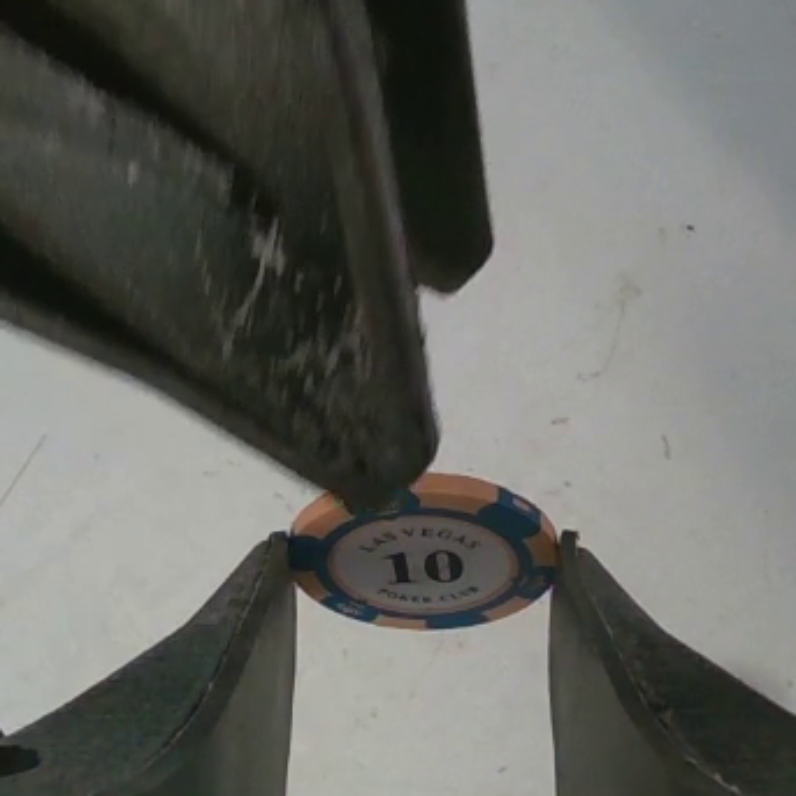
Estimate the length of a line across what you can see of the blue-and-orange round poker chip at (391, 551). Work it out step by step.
True span: about 3.8 cm
Edge pixels: (291, 551), (558, 551)
Apparent span = 558 - 291 = 267 px
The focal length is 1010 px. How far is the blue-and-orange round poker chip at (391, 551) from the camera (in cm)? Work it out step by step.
Depth = focal length * true span / apparent span = 1010 * 3.8 / 267 = 14.4 cm
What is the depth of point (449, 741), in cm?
33.9
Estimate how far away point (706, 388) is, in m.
0.34
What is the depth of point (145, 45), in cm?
8.4
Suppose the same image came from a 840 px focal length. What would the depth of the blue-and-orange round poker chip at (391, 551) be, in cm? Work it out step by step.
Depth = focal length * true span / apparent span = 840 * 3.8 / 267 = 12.0 cm
